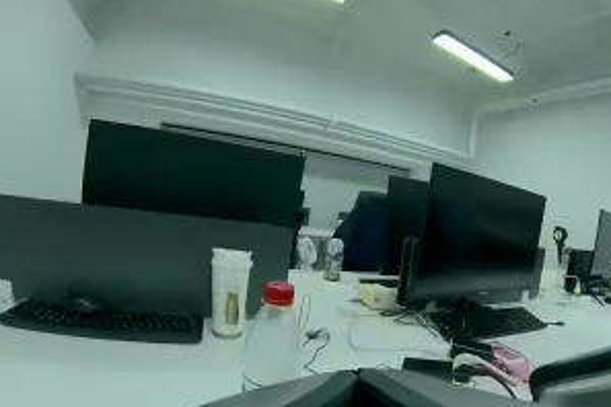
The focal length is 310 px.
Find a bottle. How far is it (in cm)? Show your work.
Position in the image: (274, 336)
Endpoints: (247, 333), (299, 333)
Apparent span = 299 - 247 = 52 px
True span: about 5.3 cm
Distance = focal length * true span / apparent span = 310 * 5.3 / 52 = 31.6 cm
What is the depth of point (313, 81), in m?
3.35
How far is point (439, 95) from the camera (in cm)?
413.4
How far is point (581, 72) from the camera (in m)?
3.08
